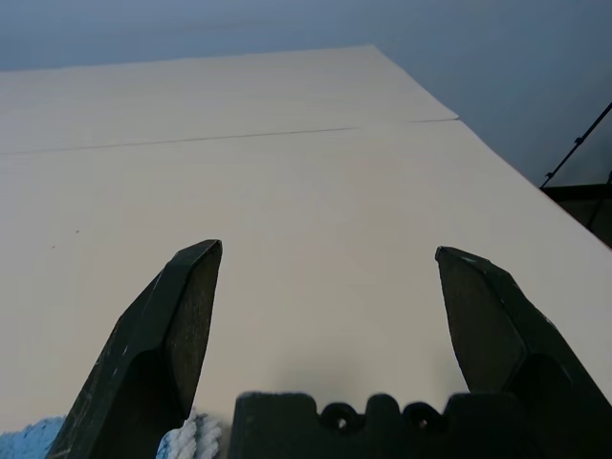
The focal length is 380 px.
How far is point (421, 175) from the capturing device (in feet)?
1.11

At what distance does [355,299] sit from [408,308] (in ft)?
0.10

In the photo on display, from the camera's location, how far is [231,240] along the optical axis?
0.28m

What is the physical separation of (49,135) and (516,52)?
0.98m

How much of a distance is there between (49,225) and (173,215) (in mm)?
106

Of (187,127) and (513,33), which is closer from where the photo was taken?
(187,127)

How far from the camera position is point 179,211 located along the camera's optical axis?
12.36 inches

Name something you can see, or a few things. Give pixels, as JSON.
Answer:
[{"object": "rag", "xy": [29, 442]}]

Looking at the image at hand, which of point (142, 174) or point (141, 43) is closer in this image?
point (142, 174)

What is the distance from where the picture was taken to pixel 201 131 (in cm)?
45.3

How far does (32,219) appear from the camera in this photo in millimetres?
322

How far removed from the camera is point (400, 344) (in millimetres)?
198

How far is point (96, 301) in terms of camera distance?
23.5 cm

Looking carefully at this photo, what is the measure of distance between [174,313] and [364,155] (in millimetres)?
326

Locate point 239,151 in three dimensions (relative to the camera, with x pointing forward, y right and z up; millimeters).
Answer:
(403, -66, 83)

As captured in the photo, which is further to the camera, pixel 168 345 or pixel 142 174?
pixel 142 174

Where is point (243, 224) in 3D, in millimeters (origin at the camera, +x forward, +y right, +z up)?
(294, -45, 4)

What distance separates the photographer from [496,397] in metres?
0.06
